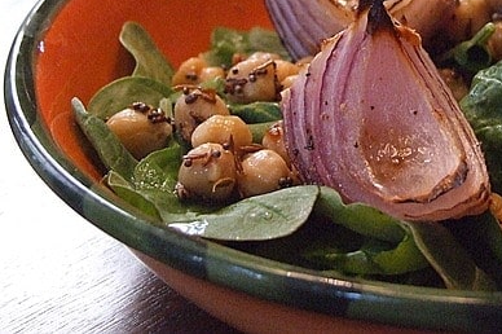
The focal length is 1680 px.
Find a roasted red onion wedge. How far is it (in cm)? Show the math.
Pixel: (384, 124)
Endpoints: (322, 47), (459, 215)
Span in the image = √((459 - 322)² + (215 - 47)²) = 217 px
Real span ≈ 4.2 cm
Distance = focal length · real span / span in the image = 1680 · 4.2 / 217 = 32.5 cm
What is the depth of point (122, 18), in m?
0.412
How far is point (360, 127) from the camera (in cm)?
32.5
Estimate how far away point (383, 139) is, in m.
0.326
